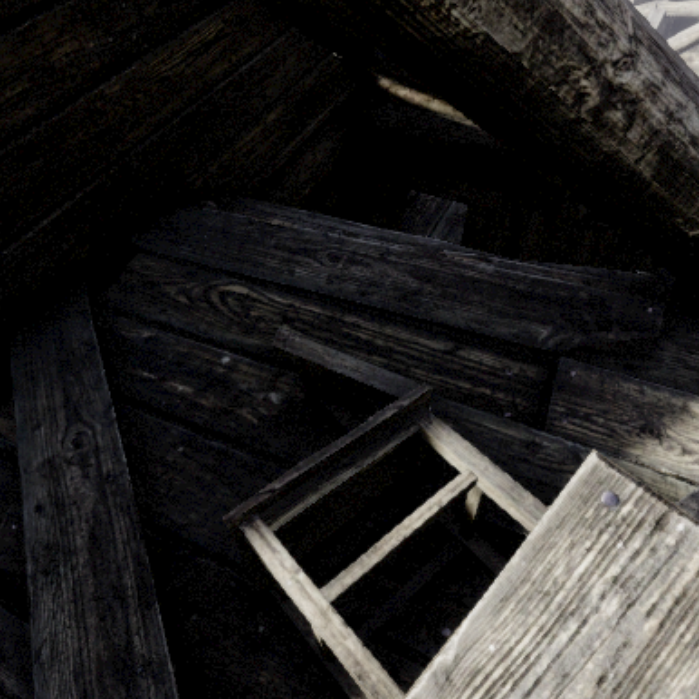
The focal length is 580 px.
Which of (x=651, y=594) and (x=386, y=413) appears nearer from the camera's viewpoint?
(x=651, y=594)

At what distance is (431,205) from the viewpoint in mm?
8731

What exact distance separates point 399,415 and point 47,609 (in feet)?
3.89

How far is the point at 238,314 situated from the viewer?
99.8 inches

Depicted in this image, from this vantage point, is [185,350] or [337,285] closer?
[185,350]

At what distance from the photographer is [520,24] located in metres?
1.42

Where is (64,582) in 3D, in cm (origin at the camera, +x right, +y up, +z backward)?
(-88, -71, -168)

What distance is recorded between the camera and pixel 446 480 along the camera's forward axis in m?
1.87

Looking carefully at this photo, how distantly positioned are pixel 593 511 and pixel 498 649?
0.91 feet

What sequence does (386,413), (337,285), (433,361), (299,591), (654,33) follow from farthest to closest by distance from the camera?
1. (337,285)
2. (433,361)
3. (654,33)
4. (386,413)
5. (299,591)

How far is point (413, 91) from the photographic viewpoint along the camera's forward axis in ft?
16.0

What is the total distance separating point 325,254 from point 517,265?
961mm

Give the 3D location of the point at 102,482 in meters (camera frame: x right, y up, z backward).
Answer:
(-0.86, -0.46, -1.90)

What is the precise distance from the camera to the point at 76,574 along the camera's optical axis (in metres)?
1.69

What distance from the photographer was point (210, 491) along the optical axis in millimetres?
2006

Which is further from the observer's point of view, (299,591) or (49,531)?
(49,531)

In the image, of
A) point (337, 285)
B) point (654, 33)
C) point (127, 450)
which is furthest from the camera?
point (337, 285)

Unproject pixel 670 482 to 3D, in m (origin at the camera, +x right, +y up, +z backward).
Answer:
(0.96, -0.41, -1.90)

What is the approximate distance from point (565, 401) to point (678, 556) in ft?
3.96

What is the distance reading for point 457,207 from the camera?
8662 millimetres

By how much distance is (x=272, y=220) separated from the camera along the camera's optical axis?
3353 mm

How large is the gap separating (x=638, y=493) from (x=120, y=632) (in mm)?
1370

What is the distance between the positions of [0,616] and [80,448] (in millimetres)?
577
